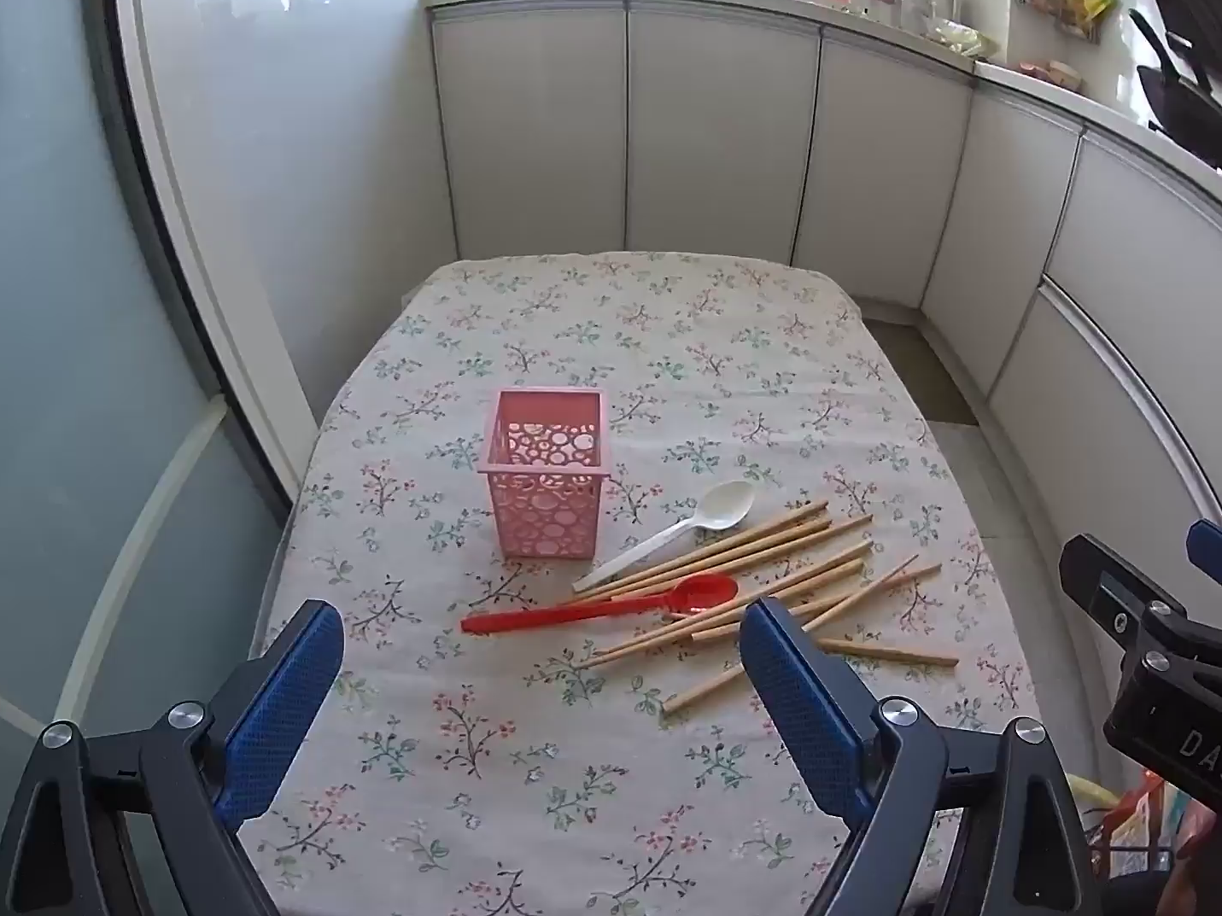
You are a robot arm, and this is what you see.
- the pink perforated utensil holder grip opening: 73 millimetres
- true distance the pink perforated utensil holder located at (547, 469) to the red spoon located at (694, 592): 140 millimetres
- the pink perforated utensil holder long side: 117 millimetres
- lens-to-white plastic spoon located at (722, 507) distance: 391 millimetres
